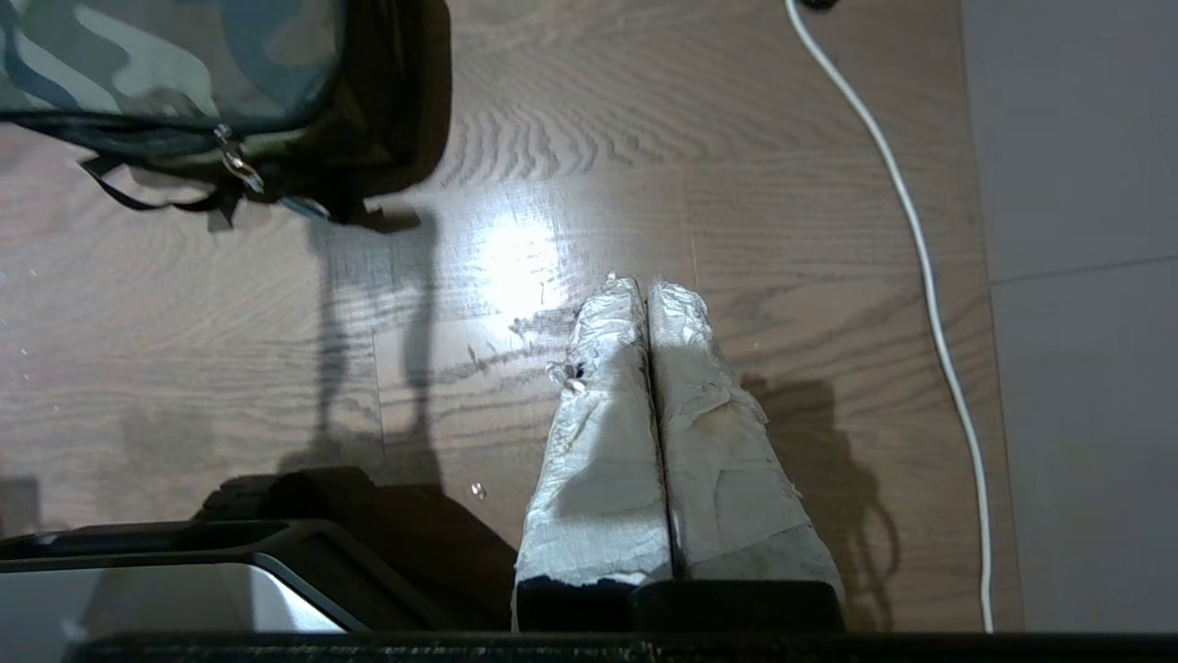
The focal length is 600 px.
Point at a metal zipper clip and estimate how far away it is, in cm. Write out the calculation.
Position in the image: (235, 162)
Edge pixels: (215, 128), (255, 191)
Size in pixels = sqrt((255 - 215)^2 + (191 - 128)^2) = 75 px
Physical size ≈ 6.0 cm
Distance = focal length * physical size / size in pixels = 600 * 6.0 / 75 = 48.0 cm
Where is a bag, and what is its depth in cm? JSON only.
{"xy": [243, 95], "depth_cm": 43.3}
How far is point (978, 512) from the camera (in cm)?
56.4
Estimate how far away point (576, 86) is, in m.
0.583
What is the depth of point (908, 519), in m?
0.568
